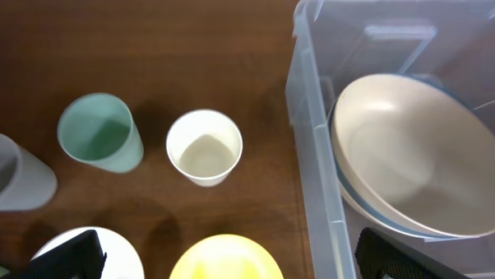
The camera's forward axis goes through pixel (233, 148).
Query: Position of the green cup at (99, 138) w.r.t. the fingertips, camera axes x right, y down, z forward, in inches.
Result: (-6.6, -1.8, 9.5)
